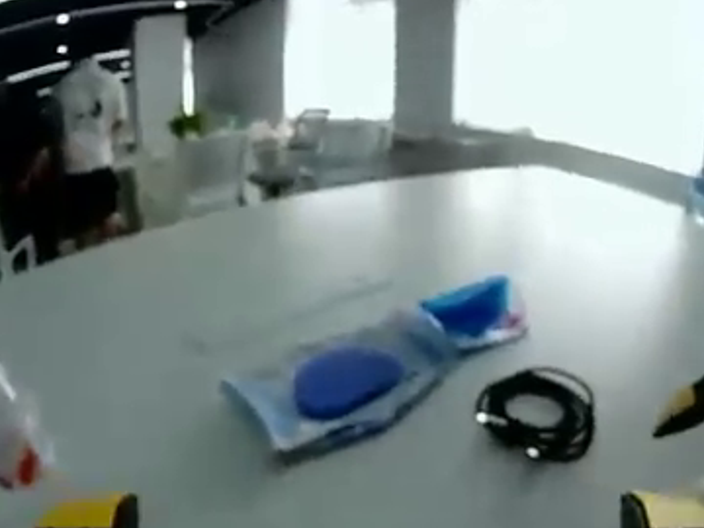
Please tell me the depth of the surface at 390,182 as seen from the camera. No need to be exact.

134 centimetres

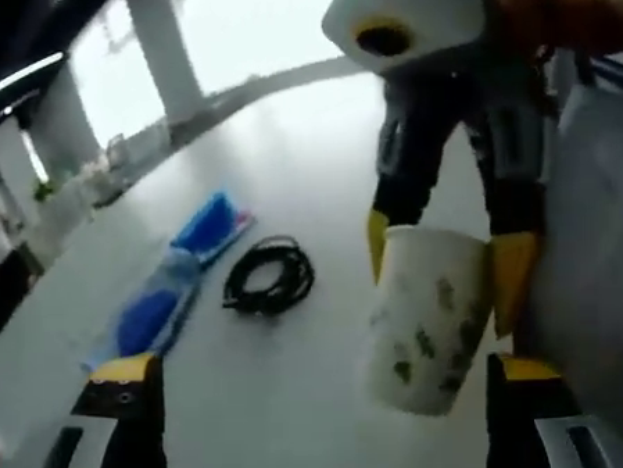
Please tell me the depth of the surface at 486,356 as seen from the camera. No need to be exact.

19 centimetres

